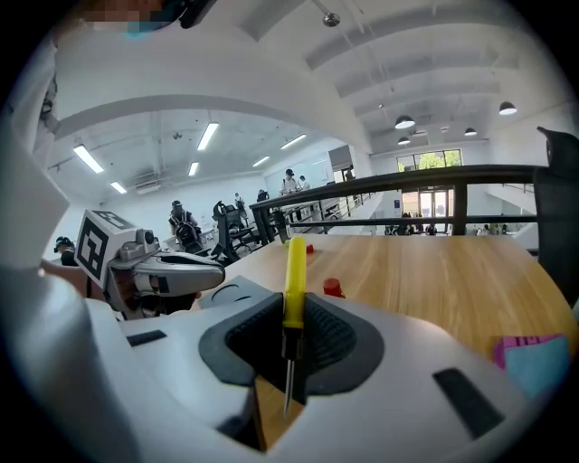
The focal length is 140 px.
Depth of the spot at pixel (x=194, y=164) from the viewer? Roughly is fine.
Answer: Close to 381 centimeters.
Work out how far the screwdriver near (x=294, y=277) is from the camera's viewpoint. Roughly is fine.
Answer: Around 12 centimeters.
how far away is the spot at pixel (x=241, y=264) from the camera in this shot
Roughly is fine.
Answer: I'd say 66 centimeters.
Tell me the distance from the viewpoint to the spot at pixel (x=196, y=187). Roughly is fine.
Answer: Close to 508 centimeters.
Measure how far the spot at pixel (x=234, y=115) and the screwdriver near (x=294, y=277) are from each other. Roughly is fine.
Answer: 453 centimeters or so.
